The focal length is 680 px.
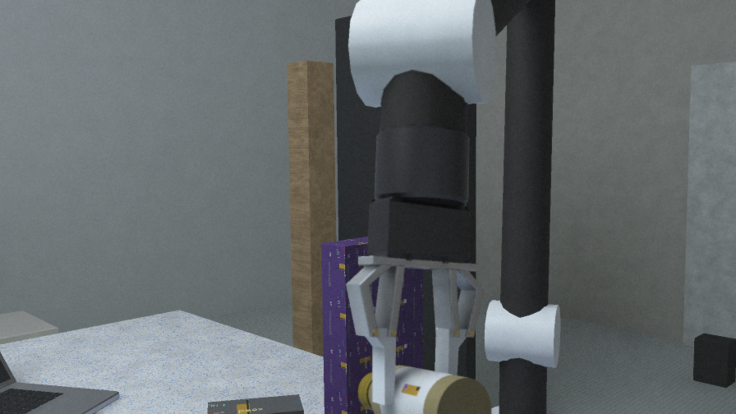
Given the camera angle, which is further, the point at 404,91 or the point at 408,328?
the point at 408,328

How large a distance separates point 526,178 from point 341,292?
0.322 meters

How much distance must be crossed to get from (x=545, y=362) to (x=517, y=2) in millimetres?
505

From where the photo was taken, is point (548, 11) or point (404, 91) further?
point (548, 11)

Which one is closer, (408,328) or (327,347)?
(327,347)

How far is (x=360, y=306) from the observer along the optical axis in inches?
19.09

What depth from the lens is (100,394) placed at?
1.187m

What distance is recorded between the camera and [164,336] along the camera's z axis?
5.239ft

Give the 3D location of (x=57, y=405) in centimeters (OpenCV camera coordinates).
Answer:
(-52.2, 33.3, 113.9)

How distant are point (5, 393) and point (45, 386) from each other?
0.065 meters

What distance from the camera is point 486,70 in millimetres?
534

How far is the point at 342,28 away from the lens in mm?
2480

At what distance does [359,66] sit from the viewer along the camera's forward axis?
0.522 metres

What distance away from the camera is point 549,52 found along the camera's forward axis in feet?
3.188

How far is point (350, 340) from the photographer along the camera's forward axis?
1.041 meters

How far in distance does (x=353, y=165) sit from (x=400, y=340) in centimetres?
141.6

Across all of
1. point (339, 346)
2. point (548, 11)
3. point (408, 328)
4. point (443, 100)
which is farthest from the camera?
point (408, 328)

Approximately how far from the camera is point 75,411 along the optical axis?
3.641ft

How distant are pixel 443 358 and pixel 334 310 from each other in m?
0.537

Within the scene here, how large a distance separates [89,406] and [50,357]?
37.3cm

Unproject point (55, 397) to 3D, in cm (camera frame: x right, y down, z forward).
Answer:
(-54.1, 32.9, 117.5)

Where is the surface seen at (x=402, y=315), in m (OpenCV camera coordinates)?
(0.056, 0.180, 1.125)

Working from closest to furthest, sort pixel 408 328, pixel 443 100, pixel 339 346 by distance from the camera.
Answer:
pixel 443 100, pixel 339 346, pixel 408 328
